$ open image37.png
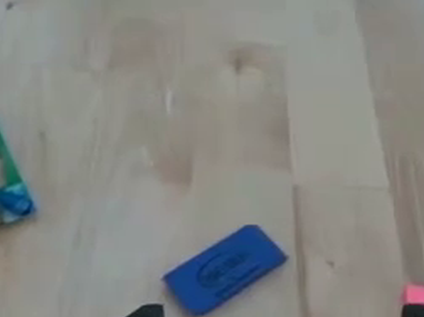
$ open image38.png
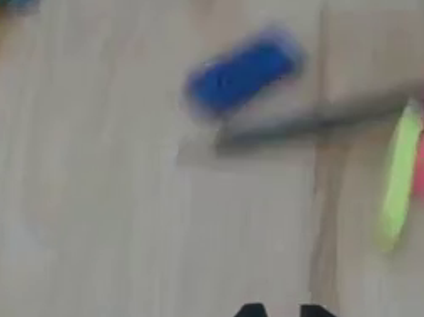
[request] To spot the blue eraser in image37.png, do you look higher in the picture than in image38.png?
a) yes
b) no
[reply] b)
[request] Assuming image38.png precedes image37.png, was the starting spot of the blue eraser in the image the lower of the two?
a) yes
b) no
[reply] b)
